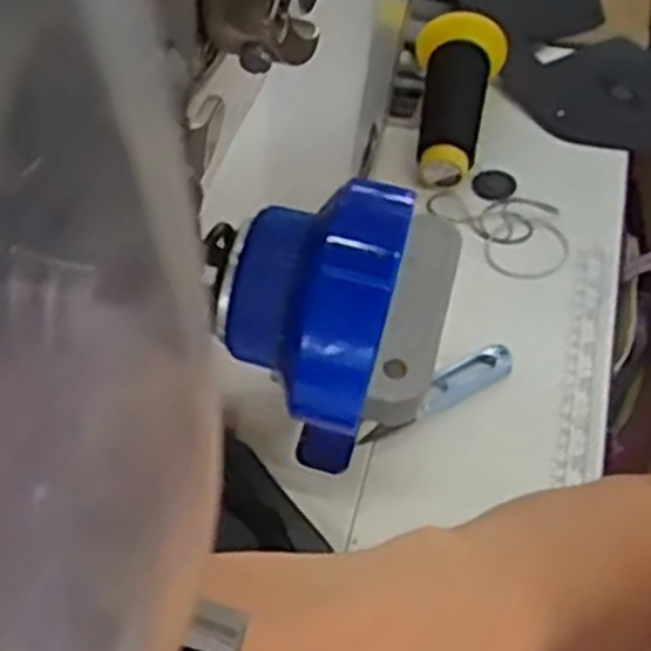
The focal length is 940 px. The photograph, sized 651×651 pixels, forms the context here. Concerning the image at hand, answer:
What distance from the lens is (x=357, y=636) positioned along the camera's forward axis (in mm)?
211

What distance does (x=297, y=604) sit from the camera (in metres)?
0.211

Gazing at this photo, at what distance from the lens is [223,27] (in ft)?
0.453

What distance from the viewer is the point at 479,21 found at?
24.25 inches

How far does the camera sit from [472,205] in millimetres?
606

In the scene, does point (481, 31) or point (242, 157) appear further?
point (481, 31)

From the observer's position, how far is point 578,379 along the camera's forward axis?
524 mm

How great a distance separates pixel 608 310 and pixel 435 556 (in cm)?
34.1

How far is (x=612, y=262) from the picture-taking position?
1.907ft

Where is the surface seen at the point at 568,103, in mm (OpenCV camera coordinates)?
(168, -153, 662)

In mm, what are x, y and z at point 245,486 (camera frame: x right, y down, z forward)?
(-37, 75, 439)

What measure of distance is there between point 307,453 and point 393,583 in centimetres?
25.4

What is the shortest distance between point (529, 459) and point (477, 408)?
0.122ft

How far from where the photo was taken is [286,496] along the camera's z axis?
450 mm

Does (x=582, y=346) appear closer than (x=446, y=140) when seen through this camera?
Yes

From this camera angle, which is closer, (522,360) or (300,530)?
(300,530)

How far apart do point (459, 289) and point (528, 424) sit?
0.287 feet

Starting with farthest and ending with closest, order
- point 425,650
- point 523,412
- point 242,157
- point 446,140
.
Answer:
point 446,140
point 523,412
point 242,157
point 425,650

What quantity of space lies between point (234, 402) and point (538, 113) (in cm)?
34.8

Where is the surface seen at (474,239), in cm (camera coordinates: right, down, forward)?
(9.1, -5.2, 58.3)

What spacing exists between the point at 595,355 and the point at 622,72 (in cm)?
26.7

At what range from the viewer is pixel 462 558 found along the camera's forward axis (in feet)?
0.836

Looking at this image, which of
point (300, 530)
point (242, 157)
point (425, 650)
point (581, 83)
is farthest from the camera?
point (581, 83)
